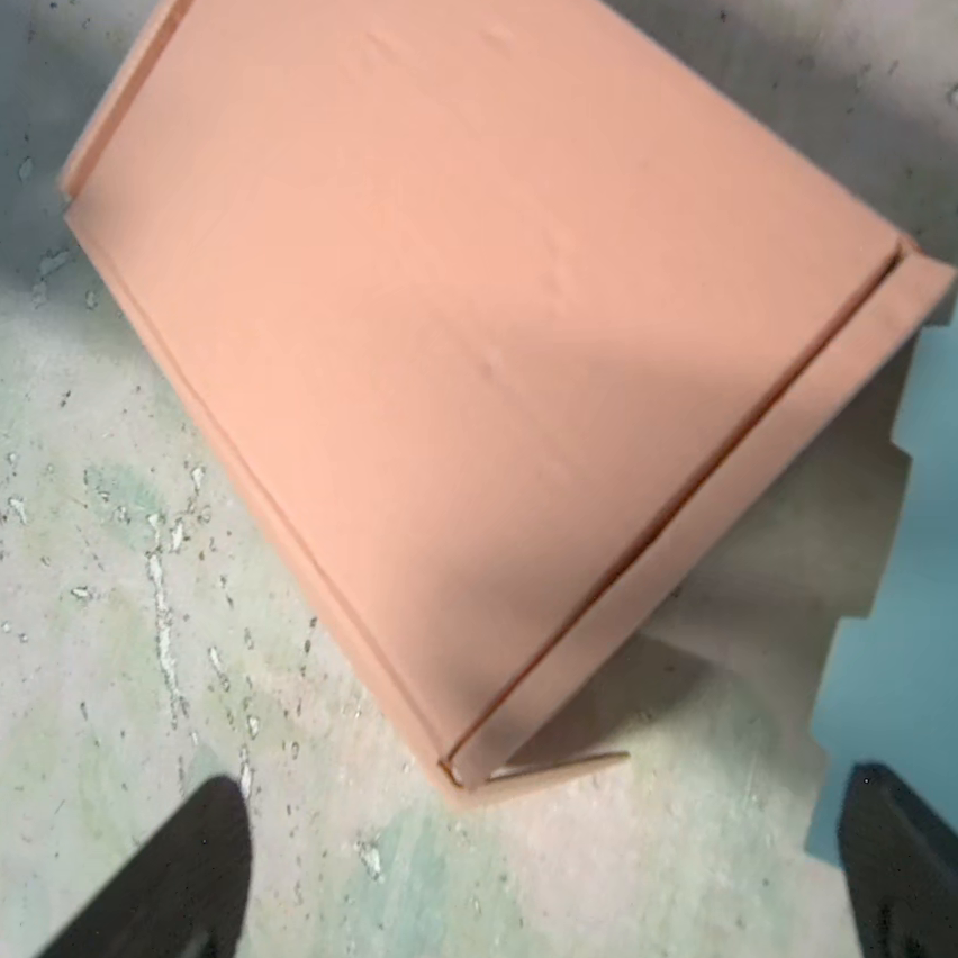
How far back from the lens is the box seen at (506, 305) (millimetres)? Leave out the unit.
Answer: 118
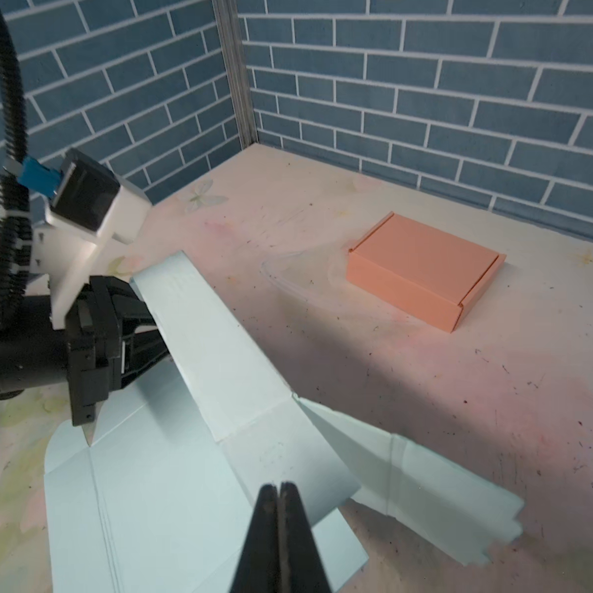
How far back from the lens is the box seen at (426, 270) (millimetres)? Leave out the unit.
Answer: 397
